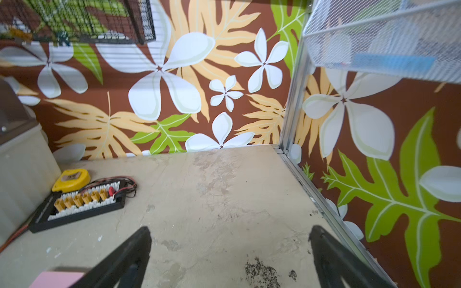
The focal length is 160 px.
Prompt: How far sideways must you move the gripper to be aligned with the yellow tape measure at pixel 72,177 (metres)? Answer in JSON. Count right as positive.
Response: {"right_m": -0.347}

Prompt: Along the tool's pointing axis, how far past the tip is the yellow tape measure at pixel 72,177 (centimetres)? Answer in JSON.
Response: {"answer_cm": 23.1}

